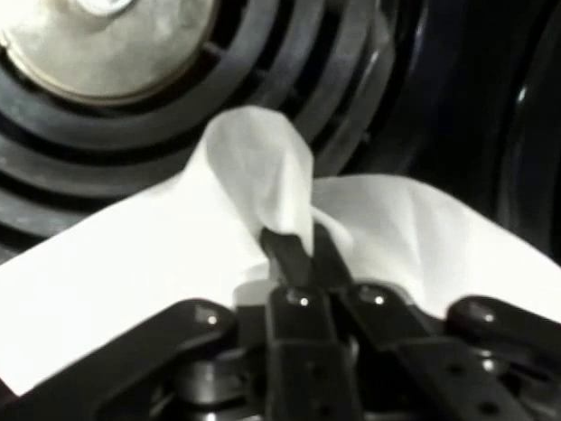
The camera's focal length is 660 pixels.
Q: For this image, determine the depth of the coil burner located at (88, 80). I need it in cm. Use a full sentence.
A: Seen from the camera, the coil burner located at (88, 80) lies at a depth of 15.4 centimeters.
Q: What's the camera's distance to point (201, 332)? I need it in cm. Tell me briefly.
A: Point (201, 332) appears at a camera distance of 11.4 centimeters.
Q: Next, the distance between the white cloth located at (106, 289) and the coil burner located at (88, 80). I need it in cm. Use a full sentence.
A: In the real scene, the white cloth located at (106, 289) and the coil burner located at (88, 80) are separated by 5.3 centimeters, point to point.
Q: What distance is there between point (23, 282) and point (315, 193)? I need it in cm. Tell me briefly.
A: The estimated distance from point (315, 193) to point (23, 282) is 7.9 centimeters.
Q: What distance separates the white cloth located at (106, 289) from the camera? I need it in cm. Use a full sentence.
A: Relative to the camera, the white cloth located at (106, 289) sits at a depth of 16.5 centimeters.
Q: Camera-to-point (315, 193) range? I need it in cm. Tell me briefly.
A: Point (315, 193) is at a depth of 17.5 centimeters.
